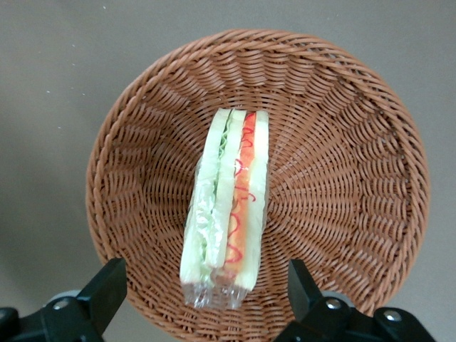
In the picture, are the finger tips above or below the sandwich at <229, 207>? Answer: Below.
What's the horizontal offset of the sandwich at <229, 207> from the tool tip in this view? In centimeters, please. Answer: Right by 1.2cm.
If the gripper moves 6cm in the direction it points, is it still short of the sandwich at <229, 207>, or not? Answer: No.
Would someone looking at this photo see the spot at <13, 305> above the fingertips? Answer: No.
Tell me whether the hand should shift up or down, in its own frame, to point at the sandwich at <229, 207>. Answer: Up.
